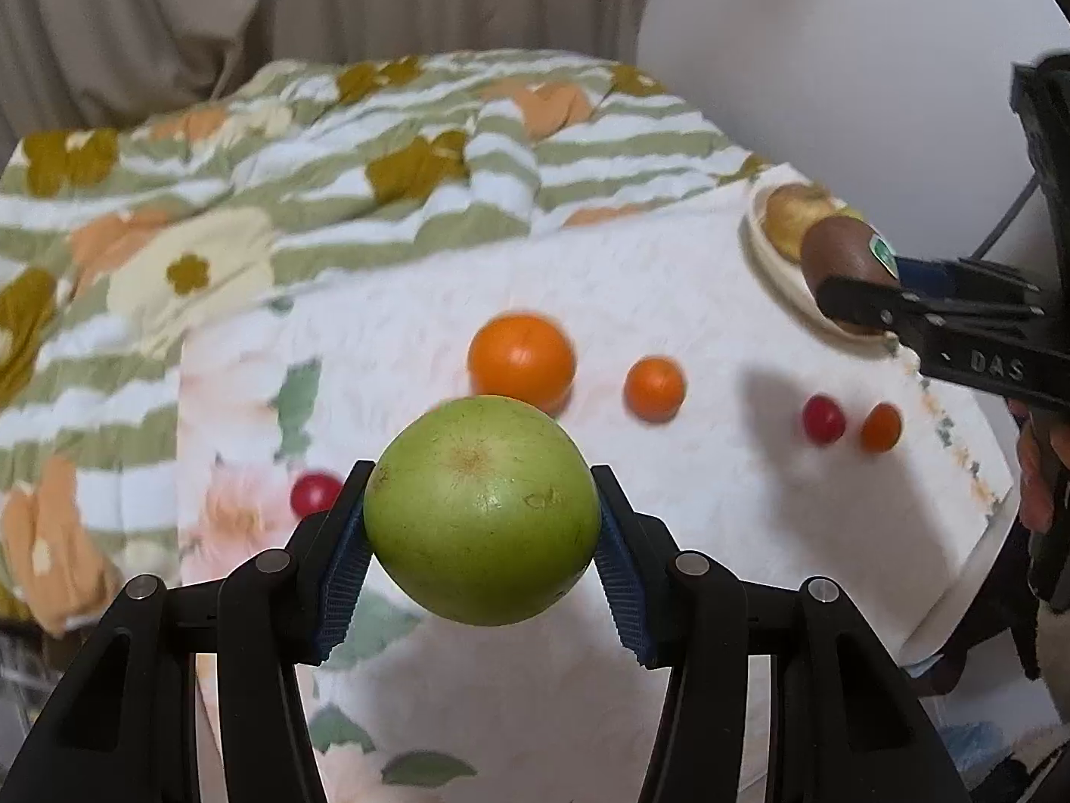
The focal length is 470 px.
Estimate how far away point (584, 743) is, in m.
0.160
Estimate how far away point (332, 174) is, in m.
0.680
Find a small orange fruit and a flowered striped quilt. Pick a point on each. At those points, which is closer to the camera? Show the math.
Small orange fruit: at (523, 357), depth ≈ 23.6 cm
Flowered striped quilt: at (275, 203), depth ≈ 62.1 cm
Comparison: 23.6 < 62.1
Closer: small orange fruit
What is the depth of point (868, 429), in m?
0.243
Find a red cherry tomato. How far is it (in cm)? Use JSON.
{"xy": [821, 415], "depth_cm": 24.6}
